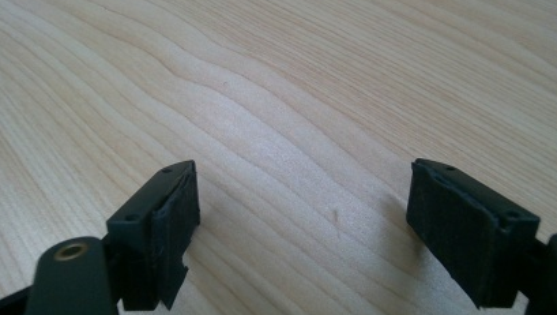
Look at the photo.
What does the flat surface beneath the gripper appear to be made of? Wood or wood-effect laminate.
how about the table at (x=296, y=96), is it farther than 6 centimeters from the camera yes
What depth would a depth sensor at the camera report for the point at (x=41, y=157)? 11.5 centimeters
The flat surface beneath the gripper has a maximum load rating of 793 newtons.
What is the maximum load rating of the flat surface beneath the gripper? The maximum load rating of the surface is 793 newtons.
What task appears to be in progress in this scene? No clear task; nothing is being grasped.
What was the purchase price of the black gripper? Cannot be determined from the photo.
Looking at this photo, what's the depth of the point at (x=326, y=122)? 12.5 centimeters
